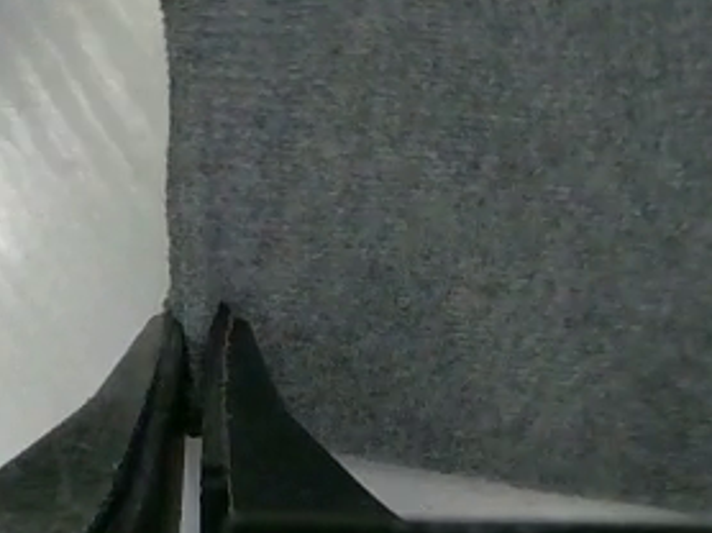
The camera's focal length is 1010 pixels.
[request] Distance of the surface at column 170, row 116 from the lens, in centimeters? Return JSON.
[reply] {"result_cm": 15}
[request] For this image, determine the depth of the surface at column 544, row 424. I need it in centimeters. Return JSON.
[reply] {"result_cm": 16}
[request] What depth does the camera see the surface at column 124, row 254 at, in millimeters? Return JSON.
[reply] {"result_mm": 151}
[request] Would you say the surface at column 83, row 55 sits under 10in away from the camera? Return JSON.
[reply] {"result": true}
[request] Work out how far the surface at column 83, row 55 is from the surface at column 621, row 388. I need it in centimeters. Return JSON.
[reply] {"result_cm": 10}
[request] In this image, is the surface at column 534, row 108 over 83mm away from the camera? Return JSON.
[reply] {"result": true}
